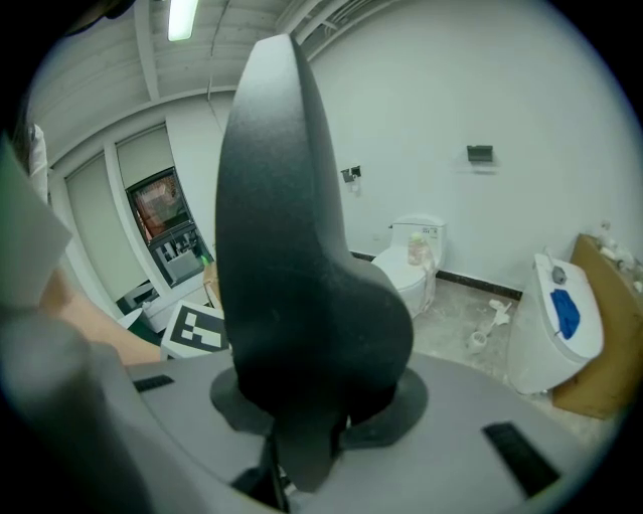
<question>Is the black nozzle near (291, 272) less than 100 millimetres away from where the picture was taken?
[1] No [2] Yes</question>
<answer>2</answer>
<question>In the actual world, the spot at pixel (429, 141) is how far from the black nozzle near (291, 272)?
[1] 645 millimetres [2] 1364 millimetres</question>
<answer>2</answer>
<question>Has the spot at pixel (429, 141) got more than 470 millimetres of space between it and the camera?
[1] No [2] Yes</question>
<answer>2</answer>
